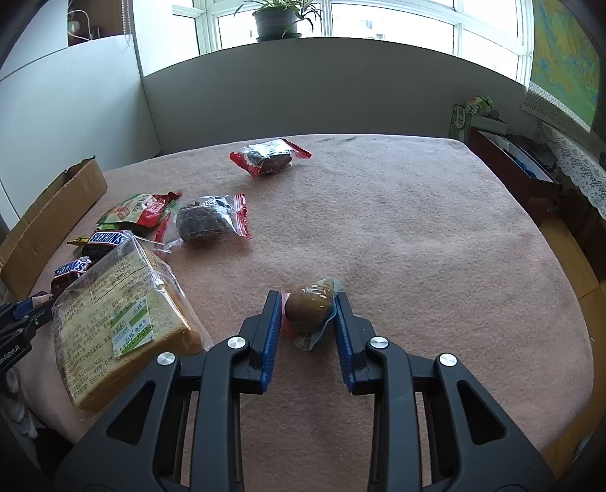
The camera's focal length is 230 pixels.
### So how far away from us is the spot at pixel column 158, row 304 in this picture in inches? Leave out the unit.
4.0

### So how far away from us is the spot at pixel column 453, row 84 in this picture in inches? Leave out the unit.
21.7

### So how far away from us is the pinkish cloth located at column 416, row 226 in this picture in inches? Leave out the unit.
6.9

